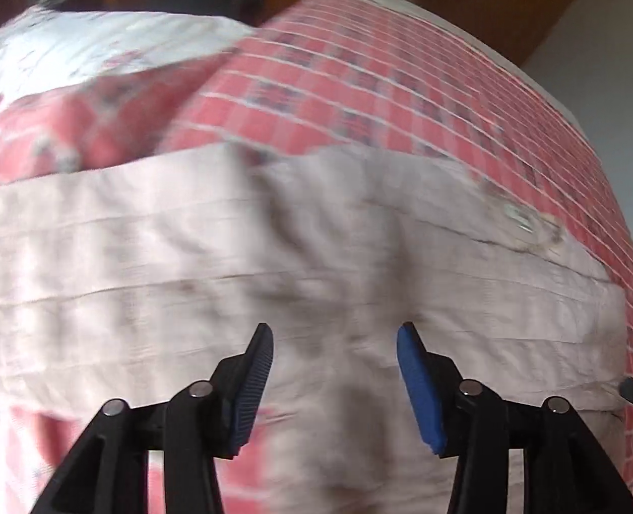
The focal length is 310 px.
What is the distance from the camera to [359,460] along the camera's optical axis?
14.9 cm

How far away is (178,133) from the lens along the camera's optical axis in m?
0.250

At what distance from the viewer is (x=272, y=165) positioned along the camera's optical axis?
250 millimetres

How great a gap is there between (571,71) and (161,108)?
2373 mm

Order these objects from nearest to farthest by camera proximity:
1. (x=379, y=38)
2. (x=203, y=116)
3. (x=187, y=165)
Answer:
(x=187, y=165) < (x=203, y=116) < (x=379, y=38)

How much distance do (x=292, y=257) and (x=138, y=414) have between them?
0.148 metres

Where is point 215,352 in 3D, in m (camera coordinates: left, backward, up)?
(0.057, -0.161, -0.053)

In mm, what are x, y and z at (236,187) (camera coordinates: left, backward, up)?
(55, -203, 47)

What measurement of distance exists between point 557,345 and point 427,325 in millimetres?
183

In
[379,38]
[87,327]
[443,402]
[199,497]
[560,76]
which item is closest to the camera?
[199,497]

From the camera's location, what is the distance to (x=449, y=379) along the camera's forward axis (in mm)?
79

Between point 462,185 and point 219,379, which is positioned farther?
point 462,185

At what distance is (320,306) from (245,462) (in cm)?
11.0

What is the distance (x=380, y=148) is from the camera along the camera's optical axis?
280 mm

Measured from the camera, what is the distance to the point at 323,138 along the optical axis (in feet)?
0.949

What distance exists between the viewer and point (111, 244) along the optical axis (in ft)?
0.582

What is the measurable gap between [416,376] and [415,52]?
0.593 metres

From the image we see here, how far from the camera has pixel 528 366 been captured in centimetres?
22.8

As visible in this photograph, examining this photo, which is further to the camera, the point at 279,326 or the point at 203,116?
the point at 203,116

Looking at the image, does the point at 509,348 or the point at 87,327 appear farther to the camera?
the point at 509,348

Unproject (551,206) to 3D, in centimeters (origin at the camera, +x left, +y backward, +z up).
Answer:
(-36.8, -38.0, 7.8)

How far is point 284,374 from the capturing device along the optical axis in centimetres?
17.2

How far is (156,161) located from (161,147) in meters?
0.059
